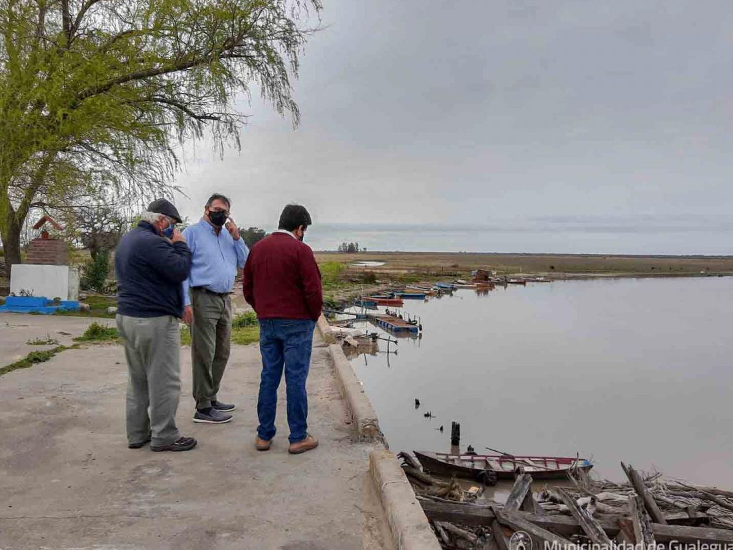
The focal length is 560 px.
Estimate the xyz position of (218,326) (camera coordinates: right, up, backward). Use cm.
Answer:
(-139, -49, -524)

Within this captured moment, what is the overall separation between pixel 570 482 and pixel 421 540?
9.08m

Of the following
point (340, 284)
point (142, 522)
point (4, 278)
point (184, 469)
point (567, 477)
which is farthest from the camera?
point (340, 284)

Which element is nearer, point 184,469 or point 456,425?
point 184,469

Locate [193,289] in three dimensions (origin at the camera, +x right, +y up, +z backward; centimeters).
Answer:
(-155, -13, -498)

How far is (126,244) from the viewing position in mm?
4166

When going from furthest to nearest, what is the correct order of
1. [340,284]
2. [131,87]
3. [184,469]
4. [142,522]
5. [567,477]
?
1. [340,284]
2. [131,87]
3. [567,477]
4. [184,469]
5. [142,522]

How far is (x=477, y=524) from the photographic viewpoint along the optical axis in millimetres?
4941

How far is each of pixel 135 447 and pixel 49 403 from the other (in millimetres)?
1772

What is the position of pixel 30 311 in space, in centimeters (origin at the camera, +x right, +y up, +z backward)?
(-831, -90, -1369)

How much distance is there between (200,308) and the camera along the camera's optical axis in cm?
495

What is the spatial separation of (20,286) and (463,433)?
1296cm

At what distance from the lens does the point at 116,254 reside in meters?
4.33

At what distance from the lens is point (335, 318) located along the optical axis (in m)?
40.1

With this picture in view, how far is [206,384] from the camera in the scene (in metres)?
5.11

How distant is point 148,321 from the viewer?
13.7 ft

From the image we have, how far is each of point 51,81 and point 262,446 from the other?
11.8 meters

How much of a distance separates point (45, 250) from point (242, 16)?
312 inches

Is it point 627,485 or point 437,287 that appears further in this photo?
point 437,287

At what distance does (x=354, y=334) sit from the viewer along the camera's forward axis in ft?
109

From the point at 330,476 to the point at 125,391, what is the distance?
10.5 ft

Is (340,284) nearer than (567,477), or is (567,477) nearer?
(567,477)

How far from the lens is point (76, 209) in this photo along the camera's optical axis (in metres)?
18.5
